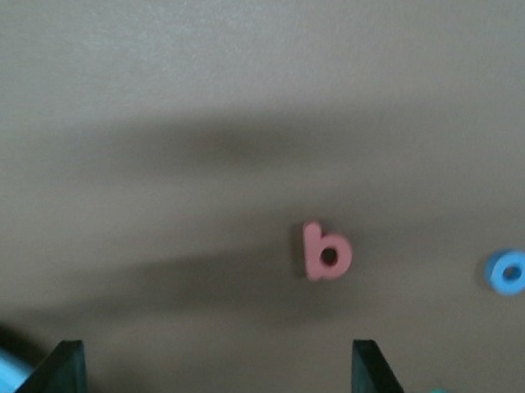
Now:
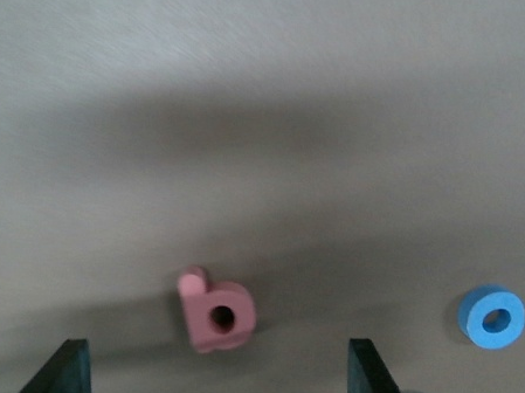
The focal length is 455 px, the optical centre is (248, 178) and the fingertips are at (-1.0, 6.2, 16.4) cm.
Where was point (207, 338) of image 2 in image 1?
[317, 270]
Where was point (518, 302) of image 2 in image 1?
out of view
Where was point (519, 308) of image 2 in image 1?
out of view
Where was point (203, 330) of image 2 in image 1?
[315, 264]
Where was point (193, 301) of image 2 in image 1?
[312, 242]
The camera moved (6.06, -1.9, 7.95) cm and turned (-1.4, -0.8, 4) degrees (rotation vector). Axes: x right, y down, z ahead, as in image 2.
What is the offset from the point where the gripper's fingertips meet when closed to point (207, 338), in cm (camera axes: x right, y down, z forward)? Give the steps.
Same point in image 1: (317, 270)
Lens distortion: small
Without the rotation = (317, 270) rotated by (1.4, 0.8, -4) degrees = (329, 253)
Shift in x = 329 − 207 = 122 px
Pixels from centre = 329 − 248 = 81 px
Depth = (focal length × move right − pixels from centre × move ahead) / shift = (455 × 6.06 − 81 × 7.95) / 122 = (2757.3 − 643.95) / 122 = 2113.35 / 122 = 17.3 cm
Right of the camera = (x − centre x) × depth / focal length = (207 − 248) × 17.3 / 455 = -1.6 cm
Down from the camera = (y − centre y) × depth / focal length = (338 − 178) × 17.3 / 455 = 6.1 cm
From the fingertips = (right, down, depth) − fingertips = (-1.6, 6.1, 17.3) − (-1.0, 6.2, 16.4) = (-0.6, -0.1, 0.9) cm
If I closed now, would that point be between the fingertips? maybe
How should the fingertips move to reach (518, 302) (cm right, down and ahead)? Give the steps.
Same point in image 1: out of view, so can't triangulate
Estimated depth ≈ 17.7 cm
Right of the camera ≈ 10.7 cm
Down from the camera ≈ 4.9 cm
From the fingertips = (right, down, depth) − fingertips = (10.7, 4.9, 17.7) − (-1.0, 6.2, 16.4) = (11.7, -1.3, 1.3) cm
If I closed now, would that point be between the fingertips? no
